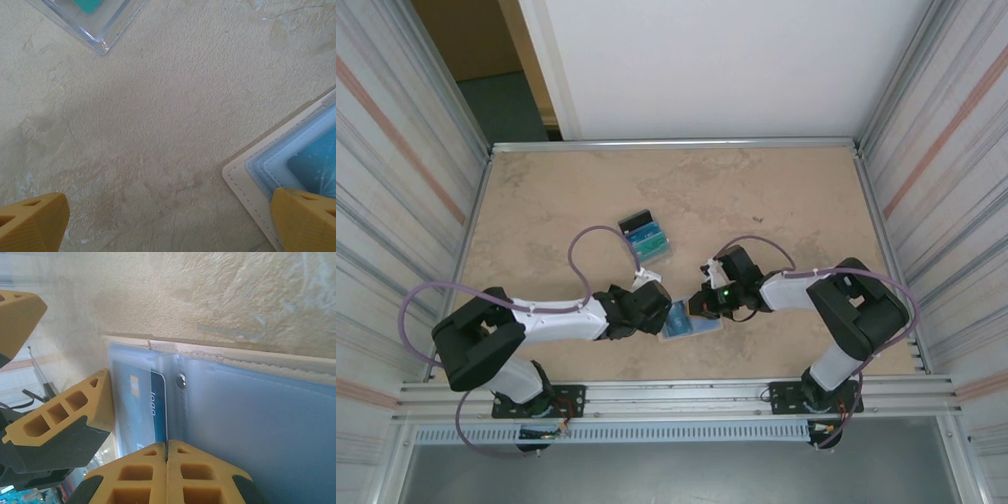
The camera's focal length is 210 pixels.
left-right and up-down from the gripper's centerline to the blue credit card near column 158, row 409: Left 0.2 inches and up 0.4 inches.
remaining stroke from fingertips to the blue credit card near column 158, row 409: 0.6 inches.
